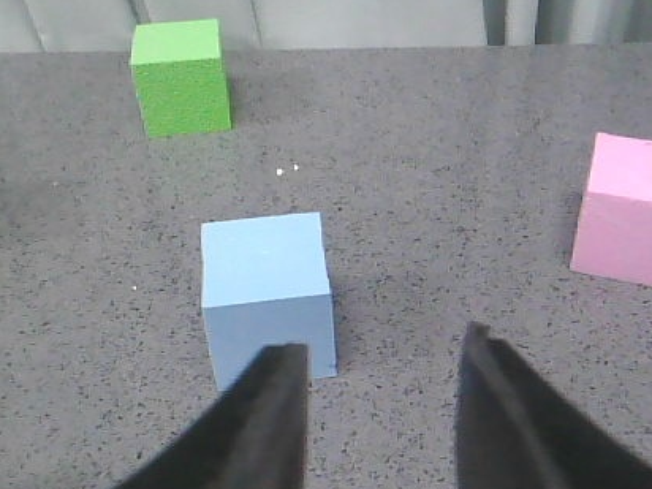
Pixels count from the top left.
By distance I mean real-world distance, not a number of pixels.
point-to-point distance the point at (437,371)–the point at (331,97): 281 mm
the point at (372,475) depth: 353 mm
dist the point at (372,475) to the point at (236,30): 429 mm
distance between the point at (597,222) and the point at (133,13): 433 mm
the point at (236,30) distance to camera: 659 mm
viewer distance to the point at (133,13): 657 mm
the point at (331,97) compared to the point at (624,440), nearer: The point at (624,440)
the point at (437,371) z-depth: 396 mm
